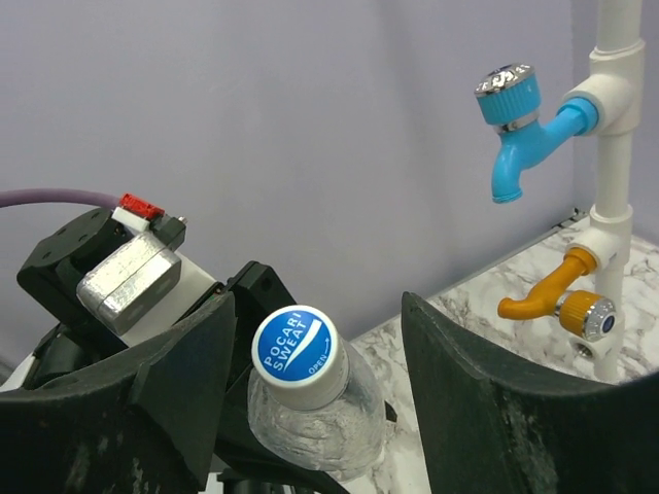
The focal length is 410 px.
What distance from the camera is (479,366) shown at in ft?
0.258

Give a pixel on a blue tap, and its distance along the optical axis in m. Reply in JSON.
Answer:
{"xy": [510, 129], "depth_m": 0.270}

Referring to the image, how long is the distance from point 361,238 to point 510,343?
30.3 cm

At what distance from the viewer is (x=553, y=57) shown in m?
0.660

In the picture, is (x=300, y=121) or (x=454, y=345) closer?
(x=454, y=345)

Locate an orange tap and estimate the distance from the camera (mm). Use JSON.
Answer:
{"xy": [556, 298], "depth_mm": 348}

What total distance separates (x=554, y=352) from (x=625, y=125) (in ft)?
1.408

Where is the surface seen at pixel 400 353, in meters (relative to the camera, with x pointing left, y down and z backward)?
(-0.121, 0.187, -0.728)

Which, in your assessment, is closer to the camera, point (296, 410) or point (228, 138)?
point (296, 410)

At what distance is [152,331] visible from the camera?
21.3cm

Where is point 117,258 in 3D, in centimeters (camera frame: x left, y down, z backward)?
(10.1, 0.4, -18.9)

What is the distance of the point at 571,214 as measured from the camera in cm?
87.2

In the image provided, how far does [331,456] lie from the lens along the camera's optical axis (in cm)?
17.3

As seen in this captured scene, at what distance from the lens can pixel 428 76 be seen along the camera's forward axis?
1.980 feet

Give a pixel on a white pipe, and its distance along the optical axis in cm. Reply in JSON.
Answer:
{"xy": [615, 196], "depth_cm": 35.4}

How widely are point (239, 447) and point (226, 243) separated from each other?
43.9 cm

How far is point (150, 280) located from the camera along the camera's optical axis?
18.9 cm

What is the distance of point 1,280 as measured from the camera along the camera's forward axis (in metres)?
0.539

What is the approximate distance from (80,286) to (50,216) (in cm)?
42.5

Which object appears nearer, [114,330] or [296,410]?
[296,410]
